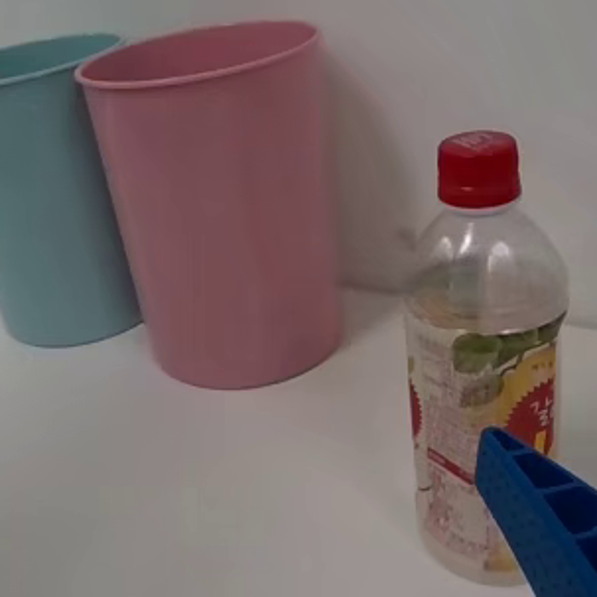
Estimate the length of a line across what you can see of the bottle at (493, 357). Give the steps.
Physical size ~ 6.0 cm
Edges: (407, 349), (556, 364)
Size in the image = sqrt((556 - 407)**2 + (364 - 349)**2) = 150 px
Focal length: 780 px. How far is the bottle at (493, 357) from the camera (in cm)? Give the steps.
Depth = focal length * physical size / size in the image = 780 * 6.0 / 150 = 31.2 cm
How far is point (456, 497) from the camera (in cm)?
35.0
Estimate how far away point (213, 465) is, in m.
0.469
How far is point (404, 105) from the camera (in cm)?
54.1
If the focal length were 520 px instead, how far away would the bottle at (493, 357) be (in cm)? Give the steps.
Depth = focal length * physical size / size in the image = 520 * 6.0 / 150 = 20.8 cm
